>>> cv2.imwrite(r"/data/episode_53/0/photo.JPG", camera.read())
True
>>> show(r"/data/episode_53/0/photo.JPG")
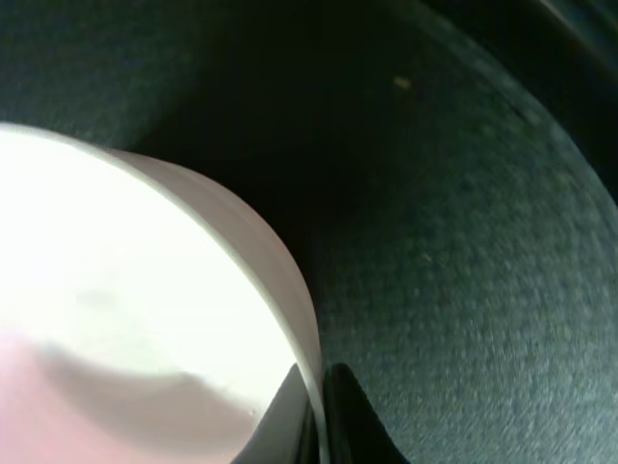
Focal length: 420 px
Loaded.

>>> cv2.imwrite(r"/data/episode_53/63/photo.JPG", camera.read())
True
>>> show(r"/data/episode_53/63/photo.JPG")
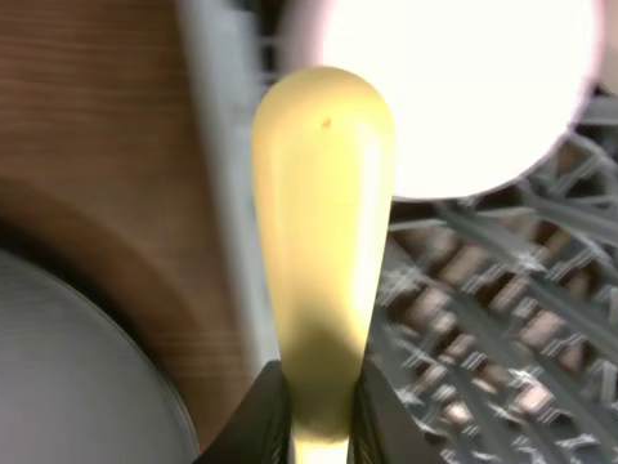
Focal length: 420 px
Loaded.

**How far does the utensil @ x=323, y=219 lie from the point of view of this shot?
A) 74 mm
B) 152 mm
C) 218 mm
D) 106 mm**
A

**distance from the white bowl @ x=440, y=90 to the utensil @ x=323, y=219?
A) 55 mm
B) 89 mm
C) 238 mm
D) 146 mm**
B

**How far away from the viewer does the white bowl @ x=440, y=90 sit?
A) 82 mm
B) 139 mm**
B

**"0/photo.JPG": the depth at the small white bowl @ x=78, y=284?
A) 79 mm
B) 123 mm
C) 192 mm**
B

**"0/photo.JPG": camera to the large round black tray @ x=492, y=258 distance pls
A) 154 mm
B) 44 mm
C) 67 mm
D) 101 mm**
D

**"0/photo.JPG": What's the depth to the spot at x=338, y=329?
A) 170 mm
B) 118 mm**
B

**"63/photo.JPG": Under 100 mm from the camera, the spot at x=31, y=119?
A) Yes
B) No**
B

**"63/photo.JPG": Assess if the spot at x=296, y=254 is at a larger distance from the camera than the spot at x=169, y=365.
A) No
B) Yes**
A

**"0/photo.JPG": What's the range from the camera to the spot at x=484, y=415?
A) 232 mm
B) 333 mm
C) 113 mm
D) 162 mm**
C

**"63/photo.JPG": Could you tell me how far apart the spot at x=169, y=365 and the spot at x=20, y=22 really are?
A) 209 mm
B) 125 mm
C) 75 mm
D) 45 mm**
A

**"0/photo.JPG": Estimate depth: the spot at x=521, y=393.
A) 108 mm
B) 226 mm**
A

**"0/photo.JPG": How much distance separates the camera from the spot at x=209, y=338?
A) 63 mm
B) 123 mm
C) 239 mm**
B

